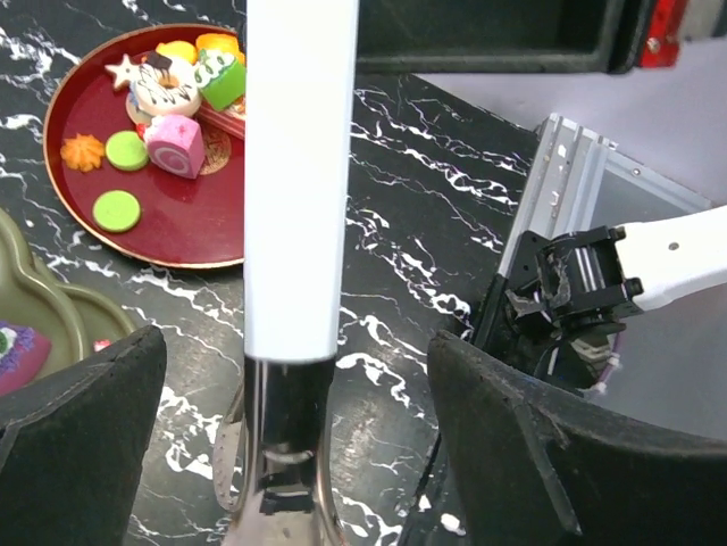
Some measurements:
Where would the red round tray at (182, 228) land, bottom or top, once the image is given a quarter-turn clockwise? Top.
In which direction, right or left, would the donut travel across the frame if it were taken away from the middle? Left.
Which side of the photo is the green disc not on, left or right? Right.
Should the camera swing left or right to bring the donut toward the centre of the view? Left.
